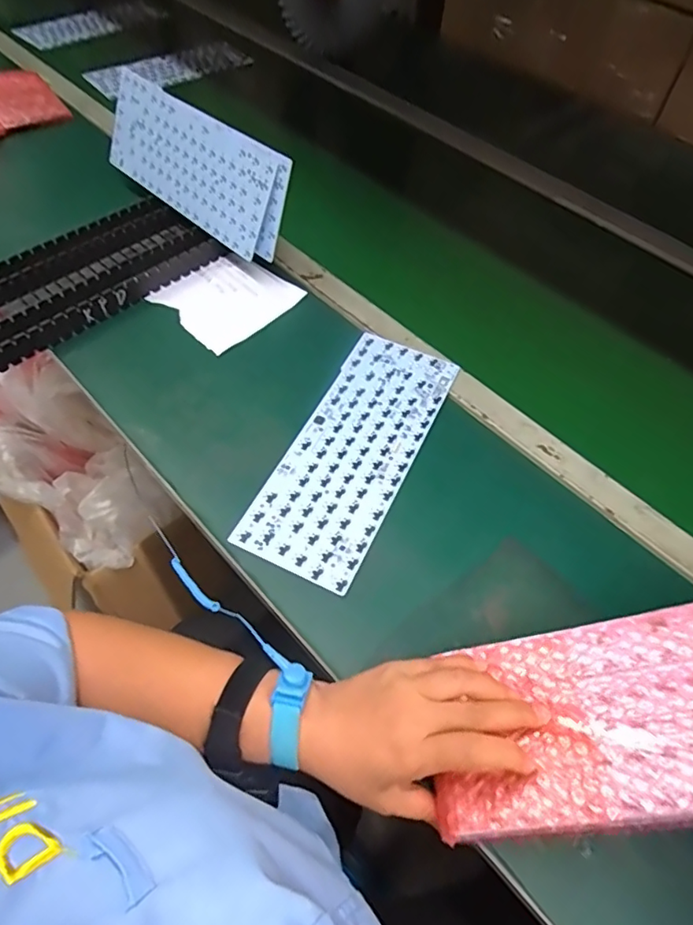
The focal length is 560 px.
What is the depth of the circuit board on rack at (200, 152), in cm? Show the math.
Opposite edges: (114, 121), (282, 215)
Real size: about 25.0 cm
Size in pixels = sqrt((282 - 114)^2 + (215 - 121)^2) = 193 px
Depth = focal length * real size / size in pixels = 560 * 25.0 / 193 = 72.5 cm
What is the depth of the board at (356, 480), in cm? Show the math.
Opposite edges: (399, 343), (283, 570)
Real size: about 26.4 cm
Size in pixels = sqrt((399 - 283)^2 + (570 - 343)^2) = 255 px
Depth = focal length * real size / size in pixels = 560 * 26.4 / 255 = 58.0 cm
